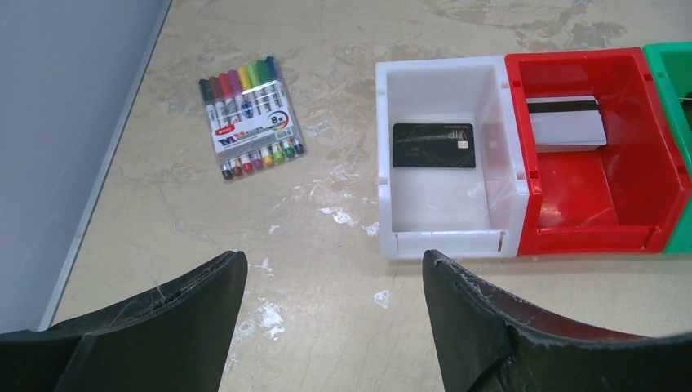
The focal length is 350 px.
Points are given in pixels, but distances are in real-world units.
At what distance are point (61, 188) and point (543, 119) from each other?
546mm

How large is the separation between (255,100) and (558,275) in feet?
1.22

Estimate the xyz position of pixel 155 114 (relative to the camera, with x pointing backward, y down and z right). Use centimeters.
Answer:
(-43.9, -10.7, -24.7)

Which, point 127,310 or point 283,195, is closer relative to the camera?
point 127,310

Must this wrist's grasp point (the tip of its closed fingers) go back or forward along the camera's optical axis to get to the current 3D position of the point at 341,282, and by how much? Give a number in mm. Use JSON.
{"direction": "forward", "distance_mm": 197}

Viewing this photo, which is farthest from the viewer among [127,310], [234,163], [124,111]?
[124,111]

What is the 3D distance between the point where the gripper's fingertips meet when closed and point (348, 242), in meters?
0.21

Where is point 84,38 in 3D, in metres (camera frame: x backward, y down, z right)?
(-0.425, -0.197, -0.327)

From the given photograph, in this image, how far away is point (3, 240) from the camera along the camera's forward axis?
35.2cm

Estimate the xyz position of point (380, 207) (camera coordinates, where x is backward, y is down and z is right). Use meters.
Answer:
(-0.291, 0.007, 0.024)

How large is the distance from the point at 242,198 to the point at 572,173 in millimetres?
349

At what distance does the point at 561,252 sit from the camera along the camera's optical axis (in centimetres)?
30.9

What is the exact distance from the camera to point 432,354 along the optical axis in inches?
12.40

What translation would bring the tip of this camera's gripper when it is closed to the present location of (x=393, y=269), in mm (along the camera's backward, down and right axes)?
(-196, 43, 49)

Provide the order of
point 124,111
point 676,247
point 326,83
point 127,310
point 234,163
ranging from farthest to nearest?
point 124,111 > point 326,83 > point 234,163 > point 676,247 > point 127,310

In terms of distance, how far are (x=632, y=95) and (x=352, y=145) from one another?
0.27m

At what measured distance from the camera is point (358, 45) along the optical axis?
445 millimetres

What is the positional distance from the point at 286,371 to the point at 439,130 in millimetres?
289

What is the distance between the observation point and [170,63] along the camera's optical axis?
465 millimetres

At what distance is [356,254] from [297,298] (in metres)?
0.07

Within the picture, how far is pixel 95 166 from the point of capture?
17.52 inches

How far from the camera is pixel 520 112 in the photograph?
30.1 centimetres

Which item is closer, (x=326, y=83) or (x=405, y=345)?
(x=405, y=345)

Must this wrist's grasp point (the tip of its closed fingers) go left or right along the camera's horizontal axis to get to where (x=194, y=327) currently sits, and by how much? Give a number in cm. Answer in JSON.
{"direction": "left", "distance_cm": 3.6}

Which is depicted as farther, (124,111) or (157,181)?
(124,111)

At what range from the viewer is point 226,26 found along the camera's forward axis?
1.569 feet

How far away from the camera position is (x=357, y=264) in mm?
350
